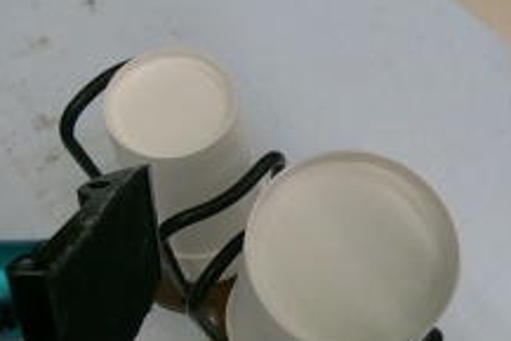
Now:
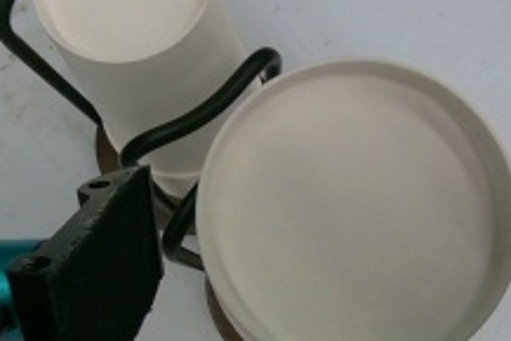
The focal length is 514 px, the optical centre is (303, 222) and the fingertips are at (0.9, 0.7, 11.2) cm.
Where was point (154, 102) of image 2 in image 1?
[185, 191]
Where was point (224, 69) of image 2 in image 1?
[241, 168]
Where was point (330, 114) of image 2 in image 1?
[330, 193]
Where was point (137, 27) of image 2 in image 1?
[178, 132]
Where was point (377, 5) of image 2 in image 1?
[361, 124]
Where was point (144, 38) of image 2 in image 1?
[183, 141]
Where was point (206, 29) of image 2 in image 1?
[231, 137]
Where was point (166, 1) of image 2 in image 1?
[201, 115]
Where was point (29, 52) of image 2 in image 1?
[80, 151]
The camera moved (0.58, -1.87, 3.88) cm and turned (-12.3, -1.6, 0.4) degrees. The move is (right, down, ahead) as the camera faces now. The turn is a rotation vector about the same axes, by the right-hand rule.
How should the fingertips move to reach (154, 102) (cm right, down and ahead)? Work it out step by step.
In image 1: (185, 191)
Lens distortion: small
Corrected for the turn = (185, 191) rotated by (12.3, 1.6, -0.4) degrees = (195, 78)
Shift in x = 195 - 154 = 41 px
Pixels from centre = 195 - 303 = -108 px
Depth = (focal length × move right - pixels from centre × move ahead) / shift = (514 × 0.58 - (-108) × 3.88) / 41 = (298.12 - (-419.04)) / 41 = 717.16 / 41 = 17.5 cm
Right of the camera = (x - centre x) × depth / focal length = (154 - 303) × 17.5 / 514 = -5.1 cm
Down from the camera = (y - centre y) × depth / focal length = (102 - 222) × 17.5 / 514 = -4.1 cm
From the fingertips = (right, down, depth) - fingertips = (-5.1, -4.1, 17.5) - (0.9, 0.7, 11.2) = (-6.0, -4.8, 6.3) cm
Would the fingertips close on that exact spot? no
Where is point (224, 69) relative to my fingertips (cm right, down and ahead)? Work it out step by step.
In image 1: (241, 168)
Lens distortion: small
Corrected for the turn = (241, 168) rotated by (12.3, 1.6, -0.4) degrees = (252, 53)
Shift in x = 252 - 224 = 28 px
Pixels from centre = 252 - 303 = -51 px
Depth = (focal length × move right - pixels from centre × move ahead) / shift = (514 × 0.58 - (-51) × 3.88) / 28 = (298.12 - (-197.88)) / 28 = 496 / 28 = 17.7 cm
Right of the camera = (x - centre x) × depth / focal length = (224 - 303) × 17.7 / 514 = -2.7 cm
Down from the camera = (y - centre y) × depth / focal length = (69 - 222) × 17.7 / 514 = -5.3 cm
From the fingertips = (right, down, depth) - fingertips = (-2.7, -5.3, 17.7) - (0.9, 0.7, 11.2) = (-3.6, -6.0, 6.5) cm
Would the fingertips close on that exact spot? no
